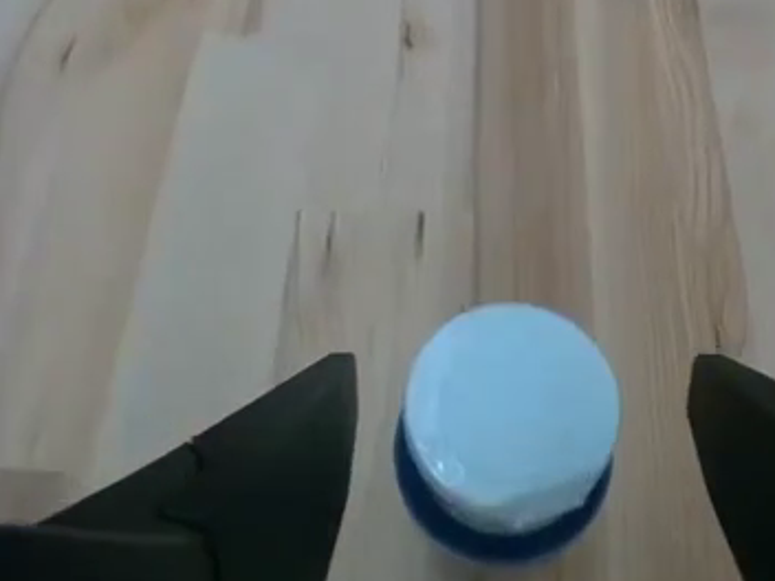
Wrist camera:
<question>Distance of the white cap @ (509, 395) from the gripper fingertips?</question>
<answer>approx 0.023 metres</answer>
